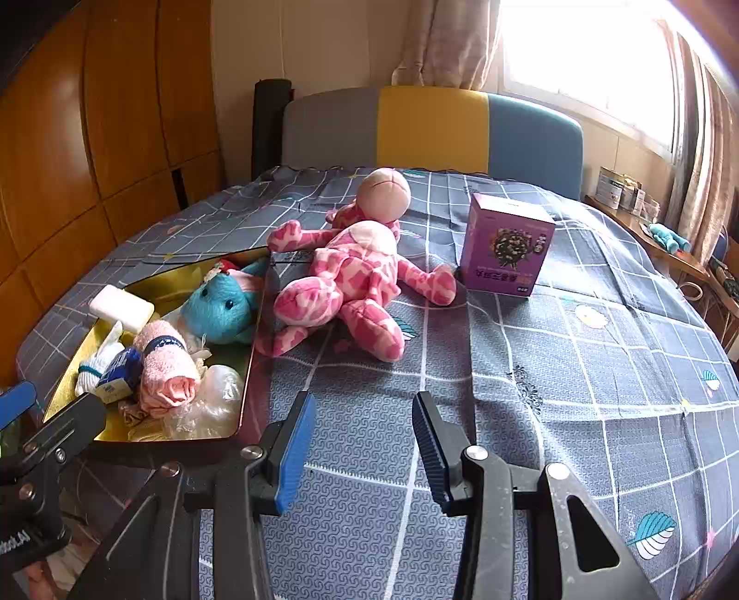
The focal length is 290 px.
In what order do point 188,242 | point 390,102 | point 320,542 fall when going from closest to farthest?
point 320,542
point 188,242
point 390,102

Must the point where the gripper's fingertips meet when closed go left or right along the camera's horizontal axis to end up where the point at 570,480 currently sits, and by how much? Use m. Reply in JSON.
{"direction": "right", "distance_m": 0.059}

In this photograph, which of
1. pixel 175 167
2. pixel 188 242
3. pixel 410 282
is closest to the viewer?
pixel 410 282

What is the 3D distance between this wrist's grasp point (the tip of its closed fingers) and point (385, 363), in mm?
134

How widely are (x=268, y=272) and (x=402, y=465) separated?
0.230m

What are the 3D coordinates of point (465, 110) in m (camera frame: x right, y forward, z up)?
(0.334, 0.689, 0.690)

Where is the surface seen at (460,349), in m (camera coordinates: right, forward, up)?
(0.096, 0.266, -0.027)

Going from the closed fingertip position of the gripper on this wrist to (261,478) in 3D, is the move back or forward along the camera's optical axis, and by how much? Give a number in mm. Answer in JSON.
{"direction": "back", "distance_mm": 61}

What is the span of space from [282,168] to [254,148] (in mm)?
224

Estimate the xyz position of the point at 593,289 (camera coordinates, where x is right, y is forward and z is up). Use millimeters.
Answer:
(389, 360, 56)

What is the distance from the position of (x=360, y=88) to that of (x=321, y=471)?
1.088m

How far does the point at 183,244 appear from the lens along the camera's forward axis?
0.532 metres

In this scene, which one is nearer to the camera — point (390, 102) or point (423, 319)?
point (423, 319)

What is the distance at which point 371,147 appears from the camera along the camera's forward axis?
0.822 metres

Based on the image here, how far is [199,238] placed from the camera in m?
0.549

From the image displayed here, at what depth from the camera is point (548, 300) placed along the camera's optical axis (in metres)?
0.338

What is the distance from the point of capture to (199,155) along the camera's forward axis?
1001 mm

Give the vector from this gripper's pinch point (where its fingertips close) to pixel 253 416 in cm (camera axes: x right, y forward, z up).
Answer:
(-7.6, 4.7, -2.7)

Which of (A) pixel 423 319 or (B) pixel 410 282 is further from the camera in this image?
(B) pixel 410 282

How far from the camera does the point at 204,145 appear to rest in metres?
1.012

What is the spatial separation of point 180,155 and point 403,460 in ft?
4.498

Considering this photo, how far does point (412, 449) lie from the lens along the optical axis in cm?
19.6

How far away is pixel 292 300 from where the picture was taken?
215mm

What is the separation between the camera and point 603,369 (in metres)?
0.244

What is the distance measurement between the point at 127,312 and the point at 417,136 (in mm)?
912

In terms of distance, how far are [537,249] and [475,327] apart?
0.135 meters

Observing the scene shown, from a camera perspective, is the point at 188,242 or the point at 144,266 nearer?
the point at 144,266
